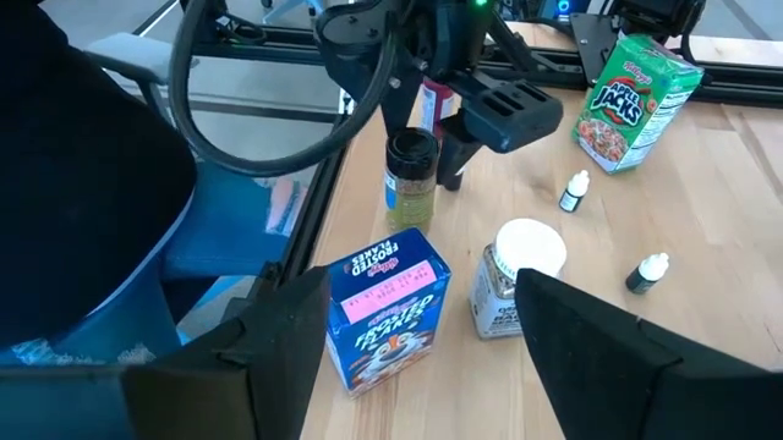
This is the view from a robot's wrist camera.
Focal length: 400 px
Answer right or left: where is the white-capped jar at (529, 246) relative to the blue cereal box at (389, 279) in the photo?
right

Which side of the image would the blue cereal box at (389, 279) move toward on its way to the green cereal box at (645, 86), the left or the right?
right

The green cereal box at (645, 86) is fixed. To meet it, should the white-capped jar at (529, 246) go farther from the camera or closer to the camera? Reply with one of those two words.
farther

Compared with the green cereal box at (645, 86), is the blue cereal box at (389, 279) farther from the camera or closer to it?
closer

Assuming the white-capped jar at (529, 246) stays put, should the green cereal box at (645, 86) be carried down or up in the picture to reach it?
down

